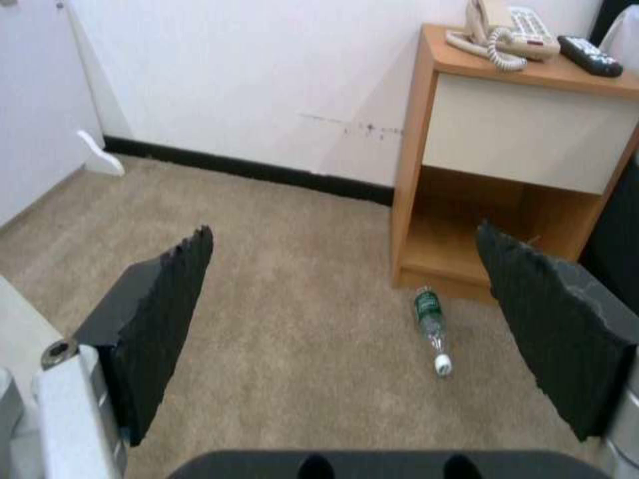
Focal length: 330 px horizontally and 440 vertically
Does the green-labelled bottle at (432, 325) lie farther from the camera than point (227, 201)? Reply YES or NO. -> NO
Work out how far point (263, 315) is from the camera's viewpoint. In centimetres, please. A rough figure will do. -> Somewhere near 79 centimetres.
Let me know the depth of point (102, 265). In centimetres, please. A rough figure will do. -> I'd say 86 centimetres.
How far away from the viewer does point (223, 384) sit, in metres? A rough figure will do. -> I'd say 0.67 metres.
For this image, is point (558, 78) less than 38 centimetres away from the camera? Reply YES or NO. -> NO
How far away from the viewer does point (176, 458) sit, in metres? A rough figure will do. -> It's 0.57 metres away.
